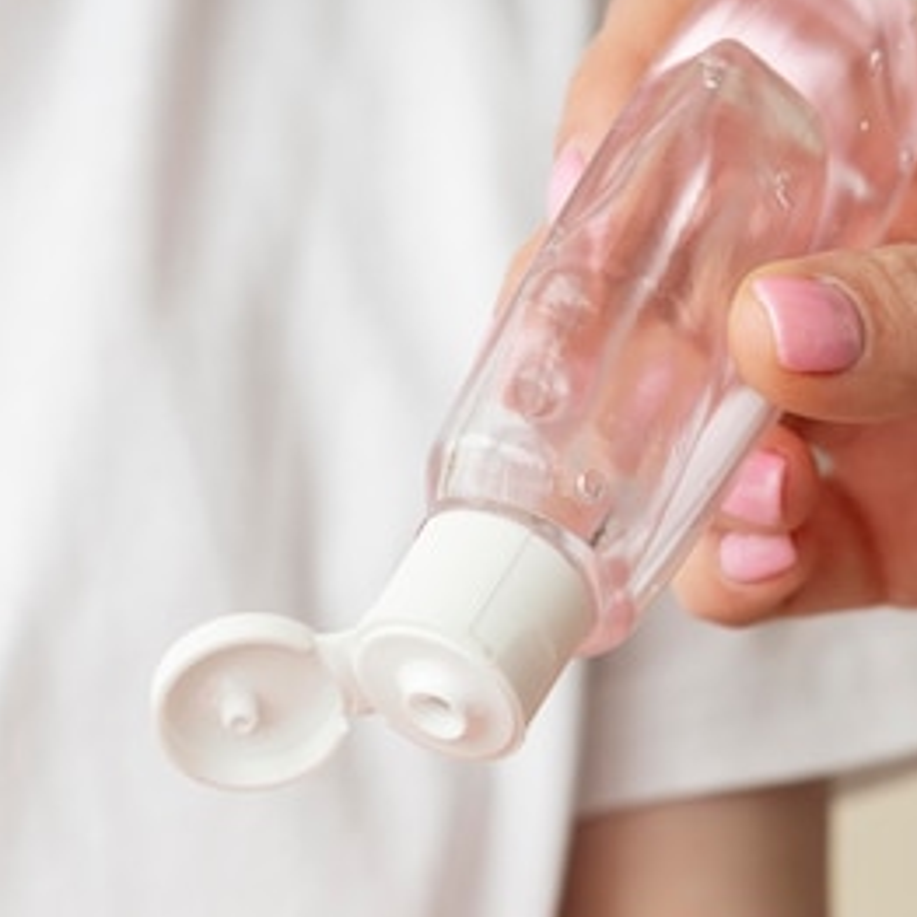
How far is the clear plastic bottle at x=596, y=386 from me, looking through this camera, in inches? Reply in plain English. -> The depth of the clear plastic bottle at x=596, y=386 is 22.3 inches.
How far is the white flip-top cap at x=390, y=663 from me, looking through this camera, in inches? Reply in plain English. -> The depth of the white flip-top cap at x=390, y=663 is 21.1 inches.
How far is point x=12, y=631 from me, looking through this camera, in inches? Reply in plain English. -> The depth of point x=12, y=631 is 25.3 inches.
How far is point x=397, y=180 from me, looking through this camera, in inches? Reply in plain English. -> The depth of point x=397, y=180 is 26.7 inches.
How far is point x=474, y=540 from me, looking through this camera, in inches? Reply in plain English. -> The depth of point x=474, y=540 is 21.1 inches.
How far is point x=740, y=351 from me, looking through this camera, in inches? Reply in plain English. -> The depth of point x=740, y=351 is 22.4 inches.
